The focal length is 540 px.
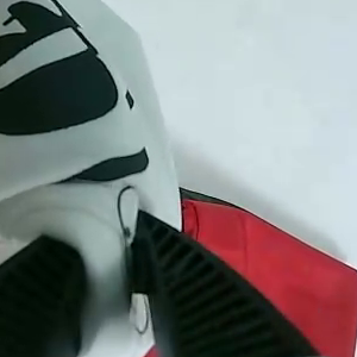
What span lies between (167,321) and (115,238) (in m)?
0.034

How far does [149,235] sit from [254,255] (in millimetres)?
164

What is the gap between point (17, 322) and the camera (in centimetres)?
9.3

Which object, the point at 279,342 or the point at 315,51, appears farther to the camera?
the point at 315,51

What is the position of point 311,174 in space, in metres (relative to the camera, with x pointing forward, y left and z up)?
(0.329, -0.080, 0.003)

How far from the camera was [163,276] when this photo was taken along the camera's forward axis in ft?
0.361

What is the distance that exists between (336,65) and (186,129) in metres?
0.106

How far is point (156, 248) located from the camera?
0.120 metres

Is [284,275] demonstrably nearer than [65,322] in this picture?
No

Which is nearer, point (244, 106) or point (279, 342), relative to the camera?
point (279, 342)

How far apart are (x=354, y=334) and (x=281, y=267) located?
0.211 feet

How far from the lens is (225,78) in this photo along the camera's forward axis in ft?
0.988

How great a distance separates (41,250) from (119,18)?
0.187m

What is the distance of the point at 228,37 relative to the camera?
300 mm

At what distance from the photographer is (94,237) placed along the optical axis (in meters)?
0.124

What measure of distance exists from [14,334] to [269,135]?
0.244m

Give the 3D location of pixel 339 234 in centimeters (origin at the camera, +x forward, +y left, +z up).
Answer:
(34.1, -10.0, -3.4)

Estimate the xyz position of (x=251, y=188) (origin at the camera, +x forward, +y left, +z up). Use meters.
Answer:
(0.314, -0.042, -0.006)

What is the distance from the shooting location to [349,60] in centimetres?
33.2

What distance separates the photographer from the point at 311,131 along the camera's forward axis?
12.85 inches

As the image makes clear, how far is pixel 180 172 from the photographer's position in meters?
0.295
